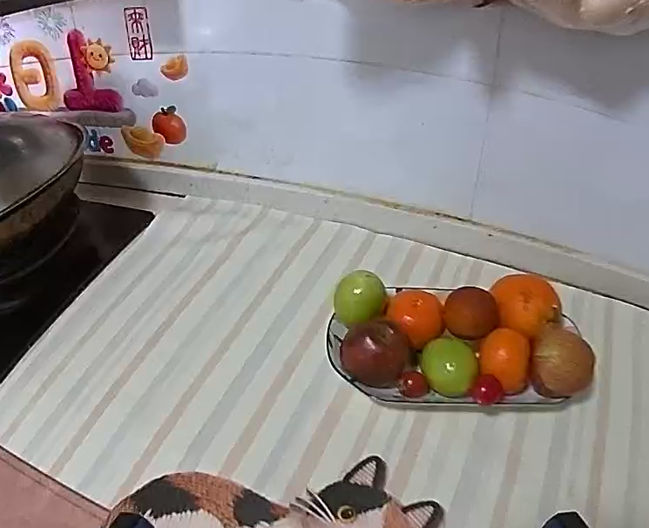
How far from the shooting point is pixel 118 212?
0.780m

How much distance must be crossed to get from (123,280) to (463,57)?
48.6 centimetres

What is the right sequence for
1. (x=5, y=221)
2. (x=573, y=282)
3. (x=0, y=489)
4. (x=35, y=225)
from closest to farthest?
(x=0, y=489), (x=5, y=221), (x=35, y=225), (x=573, y=282)

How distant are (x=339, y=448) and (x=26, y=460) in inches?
12.45

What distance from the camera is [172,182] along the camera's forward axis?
2.632ft

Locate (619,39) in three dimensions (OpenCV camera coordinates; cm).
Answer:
(29.1, -24.4, 45.3)

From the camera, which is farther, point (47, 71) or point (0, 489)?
point (47, 71)

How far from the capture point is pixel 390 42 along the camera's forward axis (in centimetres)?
56.2

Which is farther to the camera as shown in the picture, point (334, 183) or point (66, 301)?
point (334, 183)

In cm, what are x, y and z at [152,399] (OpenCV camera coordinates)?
(-17.5, 13.2, 50.9)

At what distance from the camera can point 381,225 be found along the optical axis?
2.321ft

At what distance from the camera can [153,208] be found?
78.2cm

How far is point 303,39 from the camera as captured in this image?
0.600 m

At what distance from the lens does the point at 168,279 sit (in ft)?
2.140

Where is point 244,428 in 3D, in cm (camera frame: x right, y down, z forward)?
(-7.6, 15.2, 48.2)

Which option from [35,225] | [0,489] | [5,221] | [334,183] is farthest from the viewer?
[334,183]

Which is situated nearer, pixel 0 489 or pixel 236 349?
pixel 0 489

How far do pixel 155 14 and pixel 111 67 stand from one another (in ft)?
0.413

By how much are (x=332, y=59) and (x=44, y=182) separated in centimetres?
36.1

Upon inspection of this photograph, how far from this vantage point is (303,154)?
0.702m

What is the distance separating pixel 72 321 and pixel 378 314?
0.368 meters

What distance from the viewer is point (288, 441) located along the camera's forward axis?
0.469 m

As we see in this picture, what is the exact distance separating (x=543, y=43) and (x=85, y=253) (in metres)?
0.628
